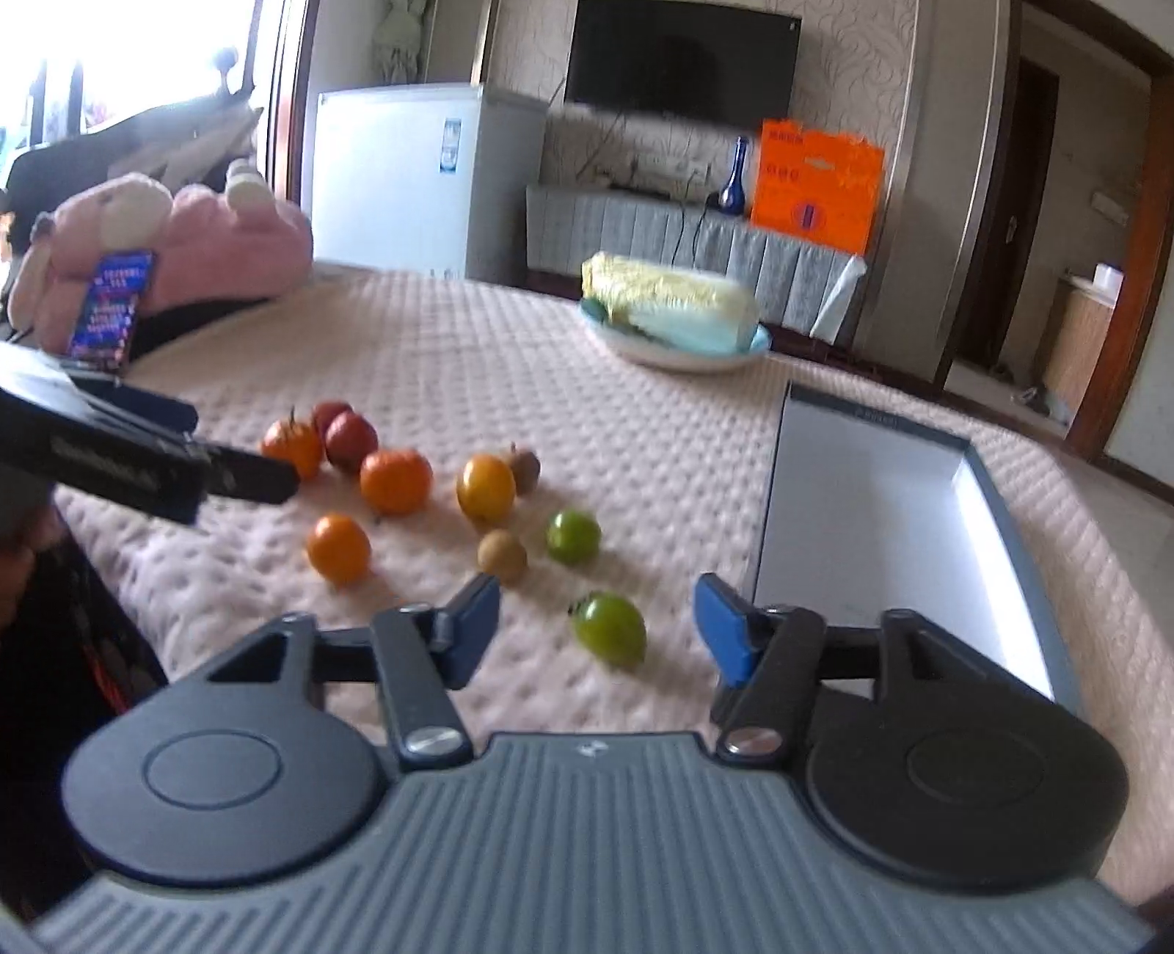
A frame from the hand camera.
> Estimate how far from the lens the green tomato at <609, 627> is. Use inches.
8.3 inches
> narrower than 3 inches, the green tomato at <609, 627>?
Yes
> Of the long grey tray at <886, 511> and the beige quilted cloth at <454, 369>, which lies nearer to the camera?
The long grey tray
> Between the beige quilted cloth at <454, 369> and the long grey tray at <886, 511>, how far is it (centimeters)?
36.1 centimeters
